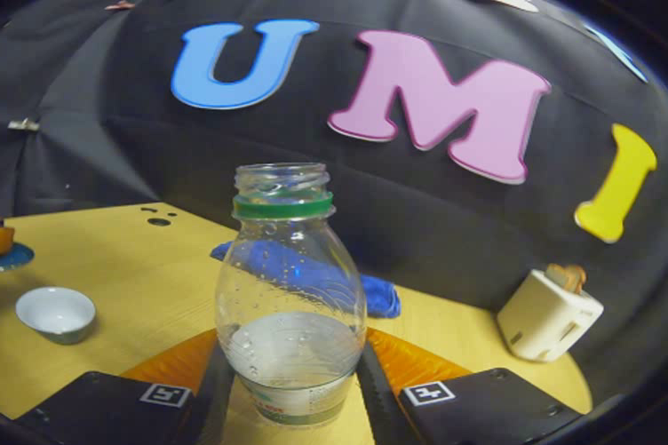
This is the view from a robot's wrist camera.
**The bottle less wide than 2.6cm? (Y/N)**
N

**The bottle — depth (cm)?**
9.0

